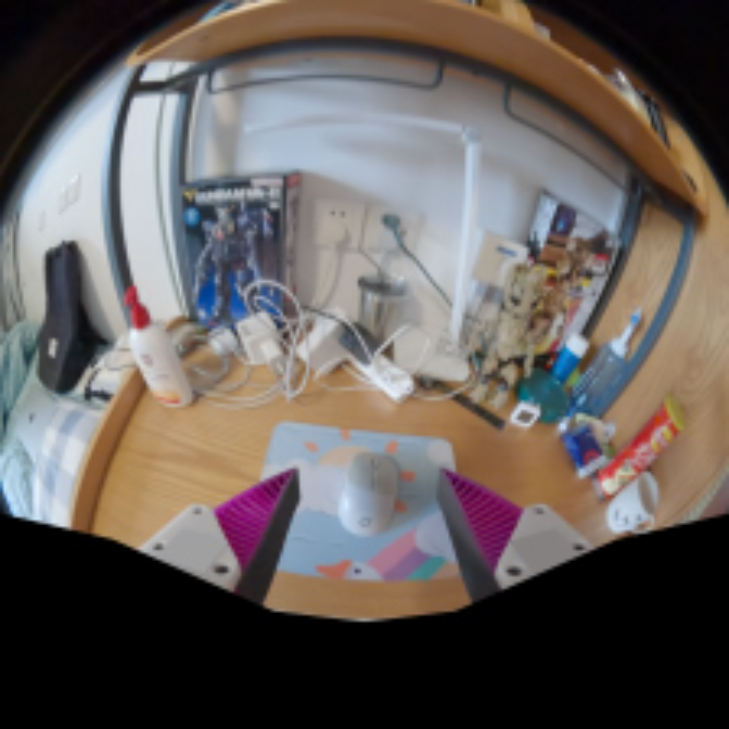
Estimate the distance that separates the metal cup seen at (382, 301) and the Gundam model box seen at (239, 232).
They're about 0.256 meters apart.
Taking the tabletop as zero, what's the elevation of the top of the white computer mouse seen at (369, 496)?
It reaches 0.065 meters.
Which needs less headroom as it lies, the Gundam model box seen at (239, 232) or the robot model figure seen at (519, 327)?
It's the robot model figure.
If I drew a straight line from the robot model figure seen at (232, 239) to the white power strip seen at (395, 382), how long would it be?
It's about 0.345 meters.
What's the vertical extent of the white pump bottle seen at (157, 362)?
I'd say 0.162 meters.
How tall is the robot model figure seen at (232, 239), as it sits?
Its top is 0.247 meters up.
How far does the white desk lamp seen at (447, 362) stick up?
It's 0.400 meters tall.
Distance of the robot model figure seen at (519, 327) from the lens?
I'd estimate 0.430 meters.
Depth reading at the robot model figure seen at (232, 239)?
I'd say 0.386 meters.
